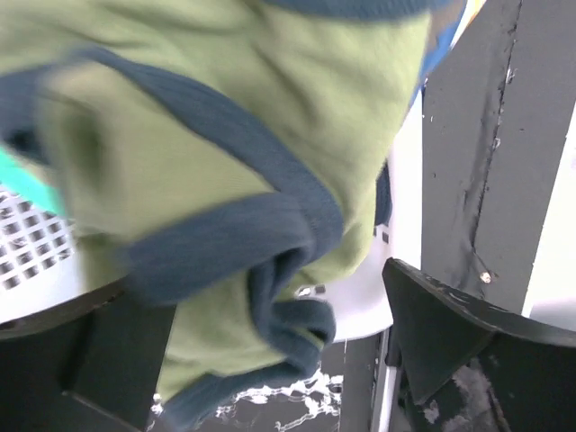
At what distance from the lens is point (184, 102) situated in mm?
87

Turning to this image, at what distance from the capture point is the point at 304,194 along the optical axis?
0.365 feet

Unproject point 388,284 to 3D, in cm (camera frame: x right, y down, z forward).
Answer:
(3.8, 2.5, 13.6)

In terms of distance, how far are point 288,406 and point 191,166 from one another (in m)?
0.343

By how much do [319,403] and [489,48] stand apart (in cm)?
34.8

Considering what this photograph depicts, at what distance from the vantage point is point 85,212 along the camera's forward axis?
0.332 ft

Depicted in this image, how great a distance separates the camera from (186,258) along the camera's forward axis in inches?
3.14

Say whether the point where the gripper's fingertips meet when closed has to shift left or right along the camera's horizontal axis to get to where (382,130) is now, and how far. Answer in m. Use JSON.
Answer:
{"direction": "right", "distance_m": 0.030}

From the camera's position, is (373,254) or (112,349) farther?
(373,254)

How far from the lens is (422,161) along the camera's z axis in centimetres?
27.9

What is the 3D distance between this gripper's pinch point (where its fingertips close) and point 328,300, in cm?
6.6

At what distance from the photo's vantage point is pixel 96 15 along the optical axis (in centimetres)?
9.0

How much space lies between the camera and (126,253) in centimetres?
7.6

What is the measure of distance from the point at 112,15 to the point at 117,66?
0.070 feet

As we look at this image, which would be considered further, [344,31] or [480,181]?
[480,181]

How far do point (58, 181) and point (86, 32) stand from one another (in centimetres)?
4.0

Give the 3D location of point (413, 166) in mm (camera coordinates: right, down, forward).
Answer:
(62, -26, 175)

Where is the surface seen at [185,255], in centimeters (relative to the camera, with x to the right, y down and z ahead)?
(-2.3, 0.8, 7.9)

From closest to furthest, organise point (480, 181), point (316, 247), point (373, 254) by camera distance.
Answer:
1. point (316, 247)
2. point (373, 254)
3. point (480, 181)

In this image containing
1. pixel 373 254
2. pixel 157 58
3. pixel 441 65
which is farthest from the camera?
pixel 441 65

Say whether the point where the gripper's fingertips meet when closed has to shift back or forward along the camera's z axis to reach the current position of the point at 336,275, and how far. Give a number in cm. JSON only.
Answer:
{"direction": "forward", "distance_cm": 3.7}

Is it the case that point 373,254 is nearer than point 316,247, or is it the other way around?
point 316,247

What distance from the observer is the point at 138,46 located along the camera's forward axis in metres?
0.094

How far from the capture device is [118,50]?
0.301 feet

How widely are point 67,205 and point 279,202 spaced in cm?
6.3

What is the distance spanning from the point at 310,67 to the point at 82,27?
0.198ft

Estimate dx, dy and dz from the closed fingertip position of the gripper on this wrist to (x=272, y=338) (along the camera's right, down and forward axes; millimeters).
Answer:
(-6, 36, 14)
